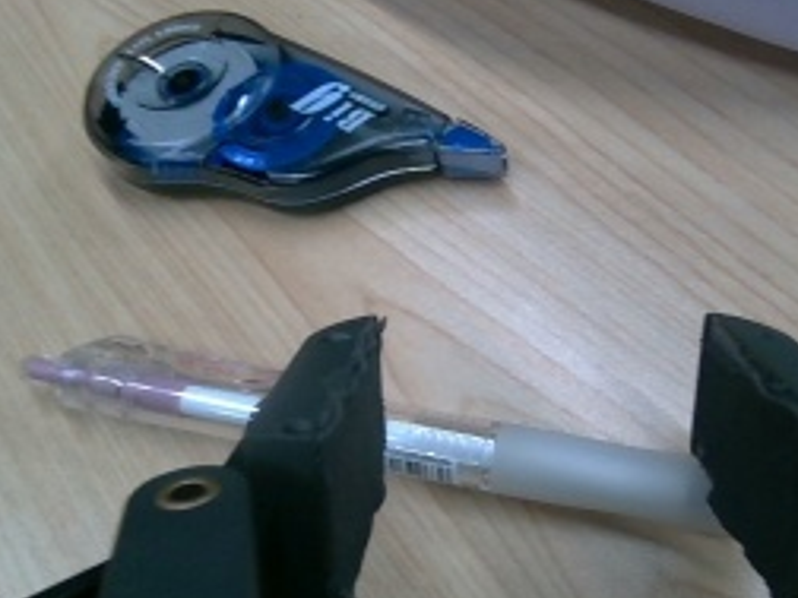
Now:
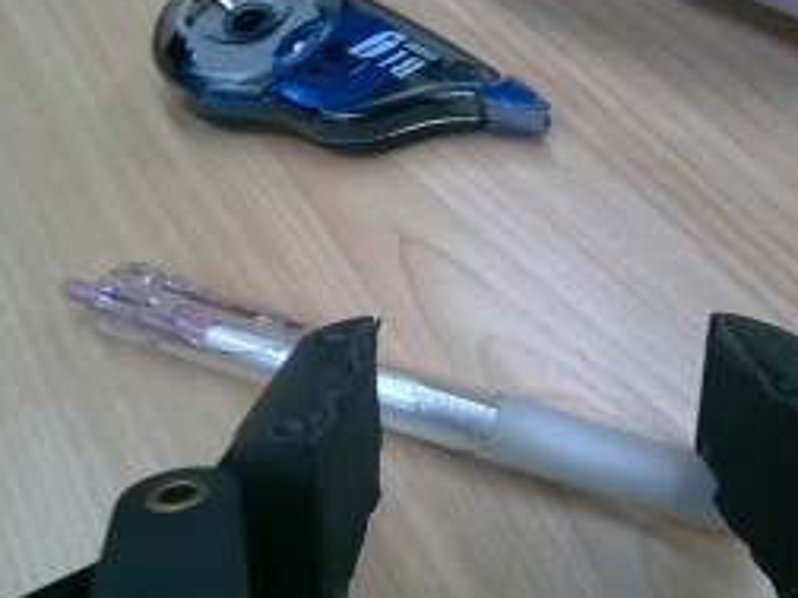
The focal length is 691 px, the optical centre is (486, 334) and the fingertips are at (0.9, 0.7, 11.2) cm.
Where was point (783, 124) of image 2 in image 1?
[746, 145]
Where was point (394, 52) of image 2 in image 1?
[339, 104]
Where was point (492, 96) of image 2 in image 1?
[445, 143]
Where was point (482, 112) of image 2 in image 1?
[437, 159]
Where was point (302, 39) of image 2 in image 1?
[241, 98]
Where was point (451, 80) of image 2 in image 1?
[401, 130]
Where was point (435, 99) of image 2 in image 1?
[387, 151]
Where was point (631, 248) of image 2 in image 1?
[605, 289]
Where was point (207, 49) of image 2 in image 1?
[142, 116]
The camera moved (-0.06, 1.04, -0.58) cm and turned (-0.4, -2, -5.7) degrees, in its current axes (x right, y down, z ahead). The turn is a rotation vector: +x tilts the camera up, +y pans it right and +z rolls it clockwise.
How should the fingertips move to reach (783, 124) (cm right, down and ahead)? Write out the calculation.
In image 1: (746, 145)
Lens distortion: small
With the camera's turn undone = (746, 145) rotated by (0.4, 2, 5.7) degrees = (793, 165)
Disparity in y = 165 - 124 = 41 px
Pixels from centre = 165 - 334 = -169 px
Depth = (focal length * move down - pixels from centre * move ahead) / disparity = (691 * 1.04 - (-169) * (-0.58)) / 41 = (718.64 - 98.02) / 41 = 620.62 / 41 = 15.1 cm
Right of the camera = (x - centre x) * depth / focal length = (783 - 486) * 15.1 / 691 = 6.5 cm
Down from the camera = (y - centre y) * depth / focal length = (124 - 334) * 15.1 / 691 = -4.6 cm
Offset = (right, down, depth) - fingertips = (6.5, -4.6, 15.1) - (0.9, 0.7, 11.2) = (5.6, -5.3, 3.9) cm
Is that point where the fingertips would close? no
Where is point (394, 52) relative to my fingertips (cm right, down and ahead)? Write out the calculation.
In image 1: (339, 104)
Lens distortion: small
With the camera's turn undone = (339, 104) rotated by (0.4, 2, 5.7) degrees = (387, 88)
Disparity in y = 88 - 52 = 36 px
Pixels from centre = 88 - 334 = -246 px
Depth = (focal length * move down - pixels from centre * move ahead) / disparity = (691 * 1.04 - (-246) * (-0.58)) / 36 = (718.64 - 142.68) / 36 = 575.96 / 36 = 16.0 cm
Right of the camera = (x - centre x) * depth / focal length = (394 - 486) * 16.0 / 691 = -2.1 cm
Down from the camera = (y - centre y) * depth / focal length = (52 - 334) * 16.0 / 691 = -6.5 cm
Offset = (right, down, depth) - fingertips = (-2.1, -6.5, 16.0) - (0.9, 0.7, 11.2) = (-3.0, -7.2, 4.8) cm
Is that point where the fingertips would close? no
